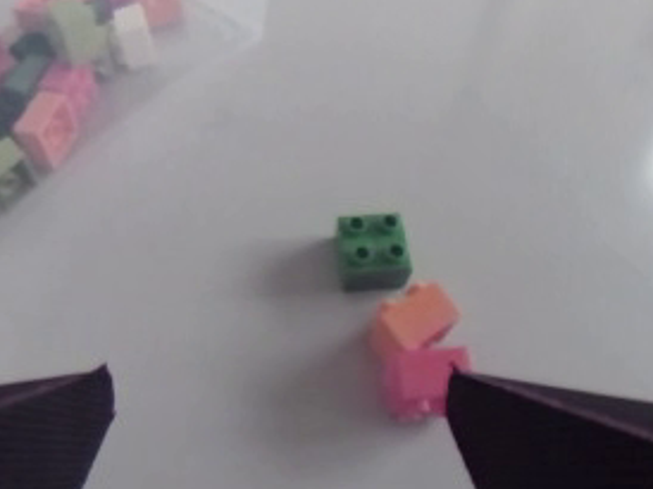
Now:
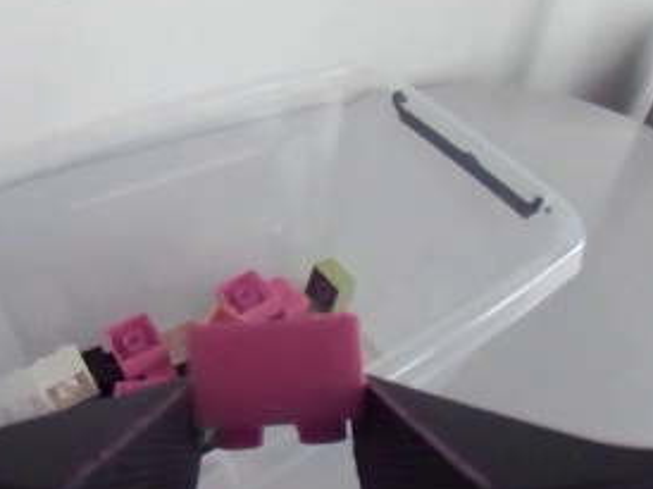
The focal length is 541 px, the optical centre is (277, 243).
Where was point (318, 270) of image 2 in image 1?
out of view
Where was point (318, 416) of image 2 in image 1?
moved
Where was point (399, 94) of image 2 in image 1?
out of view
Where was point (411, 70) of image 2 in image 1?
out of view
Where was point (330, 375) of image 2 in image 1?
moved
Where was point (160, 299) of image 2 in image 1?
out of view
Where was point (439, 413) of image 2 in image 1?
on the gripper
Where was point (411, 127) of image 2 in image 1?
out of view
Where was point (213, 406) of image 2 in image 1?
moved
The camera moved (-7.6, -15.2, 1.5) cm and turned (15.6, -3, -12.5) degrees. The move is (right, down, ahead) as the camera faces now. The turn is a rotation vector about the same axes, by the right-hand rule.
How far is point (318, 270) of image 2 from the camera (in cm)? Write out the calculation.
Same point in image 1: out of view, so can't triangulate
Depth ≈ 40.3 cm
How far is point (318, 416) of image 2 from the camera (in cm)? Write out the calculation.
Same point in image 1: it moved, so can't triangulate
Depth ≈ 9.4 cm
